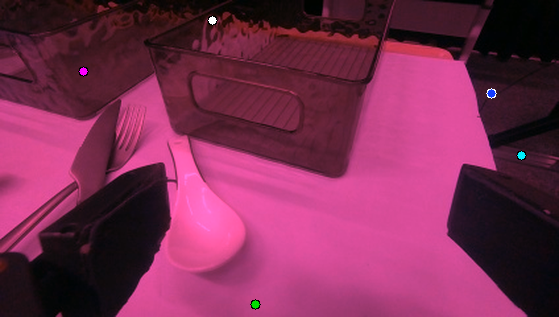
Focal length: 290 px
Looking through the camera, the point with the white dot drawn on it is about 10.5 in away.
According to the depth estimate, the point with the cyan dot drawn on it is 43.9 in from the camera.
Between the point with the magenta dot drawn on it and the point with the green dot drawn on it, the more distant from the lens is the point with the magenta dot drawn on it.
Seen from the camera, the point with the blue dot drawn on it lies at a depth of 57.6 in.
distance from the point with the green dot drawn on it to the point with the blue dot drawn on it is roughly 69.6 in
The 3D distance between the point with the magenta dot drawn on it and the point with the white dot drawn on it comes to 4.8 in.
